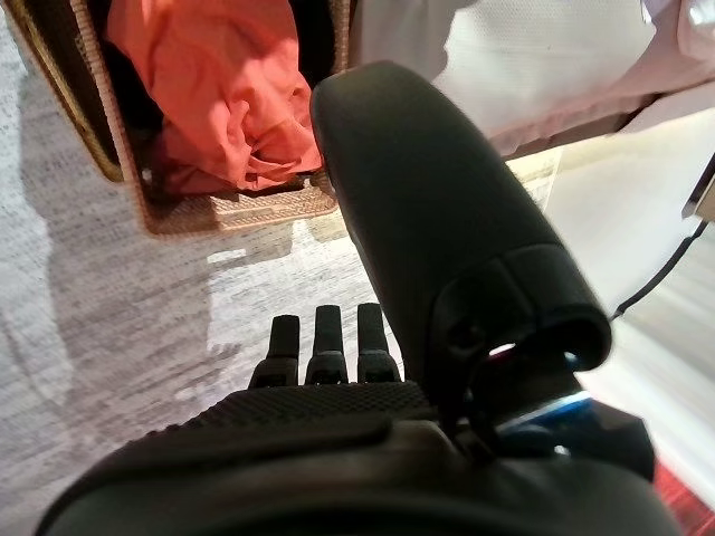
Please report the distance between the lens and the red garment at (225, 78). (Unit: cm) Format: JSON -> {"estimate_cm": 40.2}
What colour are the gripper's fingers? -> Black
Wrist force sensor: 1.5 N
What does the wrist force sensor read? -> 1.5 N
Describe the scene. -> A dark robotic hand reaches over a pale, streaky surface. Beyond it is a woven-looking container with crumpled reddish-orange cloth inside, next to some white items. A dark cable is visible on the right.
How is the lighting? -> The lighting is uneven, with bright patches and strong shadows.
